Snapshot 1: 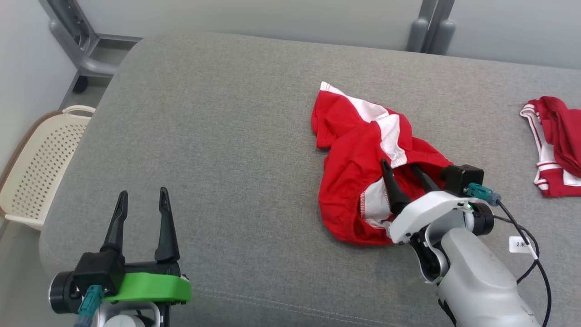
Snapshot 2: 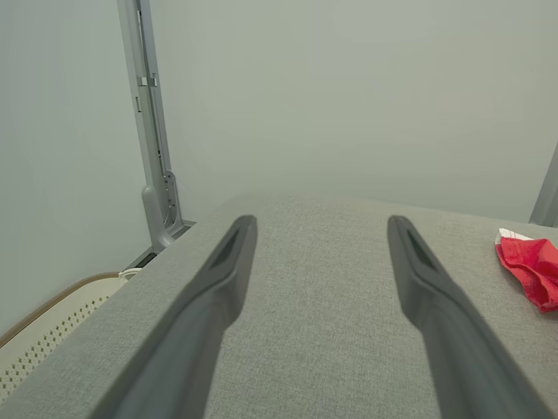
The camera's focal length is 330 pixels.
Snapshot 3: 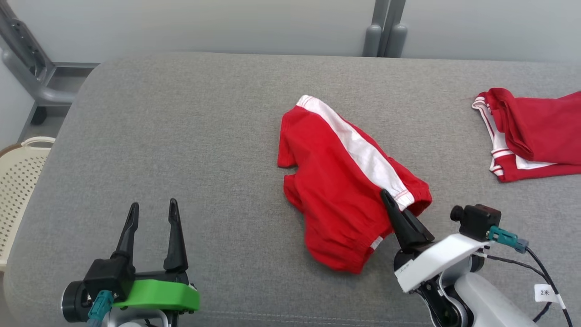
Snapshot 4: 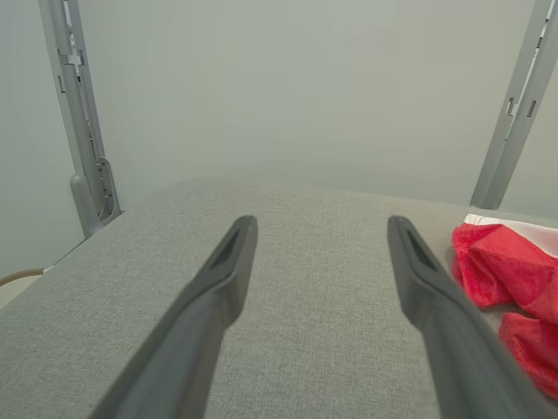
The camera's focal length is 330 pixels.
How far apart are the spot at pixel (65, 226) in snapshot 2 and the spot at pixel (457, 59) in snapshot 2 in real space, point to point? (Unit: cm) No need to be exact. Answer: Close to 84cm.
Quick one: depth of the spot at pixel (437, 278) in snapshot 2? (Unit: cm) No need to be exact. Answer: Somewhere near 8cm.
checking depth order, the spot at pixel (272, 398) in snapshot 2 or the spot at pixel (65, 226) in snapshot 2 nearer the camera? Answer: Going with the spot at pixel (272, 398) in snapshot 2.
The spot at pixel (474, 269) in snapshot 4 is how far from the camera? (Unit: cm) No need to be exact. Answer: Somewhere near 32cm.
